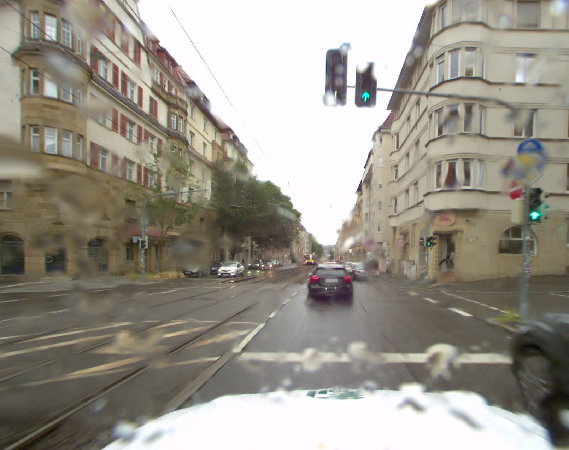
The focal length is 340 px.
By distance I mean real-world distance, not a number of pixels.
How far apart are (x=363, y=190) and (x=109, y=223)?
42958mm

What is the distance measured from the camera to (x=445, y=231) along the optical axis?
19.6m

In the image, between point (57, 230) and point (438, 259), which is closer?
point (438, 259)

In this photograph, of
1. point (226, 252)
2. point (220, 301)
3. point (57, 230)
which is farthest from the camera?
point (226, 252)

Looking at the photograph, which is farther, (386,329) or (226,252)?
(226,252)

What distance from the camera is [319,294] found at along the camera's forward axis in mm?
12516

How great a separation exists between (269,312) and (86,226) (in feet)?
65.1

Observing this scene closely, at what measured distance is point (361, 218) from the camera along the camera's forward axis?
64.3m

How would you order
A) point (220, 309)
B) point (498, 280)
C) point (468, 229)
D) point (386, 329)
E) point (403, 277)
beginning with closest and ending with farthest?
point (386, 329) → point (220, 309) → point (498, 280) → point (468, 229) → point (403, 277)

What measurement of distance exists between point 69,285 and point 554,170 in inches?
1147

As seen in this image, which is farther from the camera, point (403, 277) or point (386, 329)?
point (403, 277)

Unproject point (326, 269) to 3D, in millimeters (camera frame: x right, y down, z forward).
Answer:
(1657, 1663, 12683)

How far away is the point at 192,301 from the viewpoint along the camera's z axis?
1239cm

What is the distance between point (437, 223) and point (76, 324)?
1861 cm

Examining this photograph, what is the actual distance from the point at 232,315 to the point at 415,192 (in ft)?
71.6

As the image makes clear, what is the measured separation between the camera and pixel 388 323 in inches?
311

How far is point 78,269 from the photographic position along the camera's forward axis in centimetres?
2415

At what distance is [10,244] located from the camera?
77.4 feet

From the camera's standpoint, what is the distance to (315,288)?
12554mm

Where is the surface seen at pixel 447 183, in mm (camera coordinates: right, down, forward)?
(9819, -2463, 19644)

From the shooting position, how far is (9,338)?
6721 millimetres

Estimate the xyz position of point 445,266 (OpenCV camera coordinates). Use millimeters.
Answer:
(10422, 2616, 20609)

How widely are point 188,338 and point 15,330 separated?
3511 millimetres
